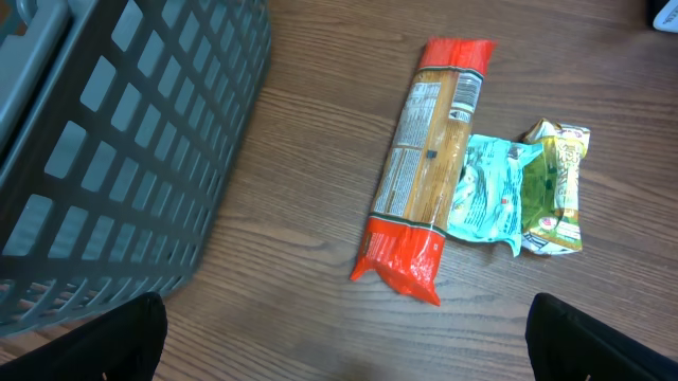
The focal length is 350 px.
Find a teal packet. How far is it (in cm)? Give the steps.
Position in the image: (483, 220)
Edge pixels: (482, 241), (505, 140)
Span in pixels = sqrt((505 - 482)^2 + (241 - 140)^2) = 104 px
Actual span ≈ 10.9 cm
Distance = focal length * actual span / span in pixels = 350 * 10.9 / 104 = 36.7 cm
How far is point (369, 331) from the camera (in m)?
0.34
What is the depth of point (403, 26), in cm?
44.8
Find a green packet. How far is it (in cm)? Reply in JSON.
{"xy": [552, 234], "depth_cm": 31.3}
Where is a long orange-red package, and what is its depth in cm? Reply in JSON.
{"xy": [404, 238], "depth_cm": 32.5}
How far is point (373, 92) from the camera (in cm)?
42.2
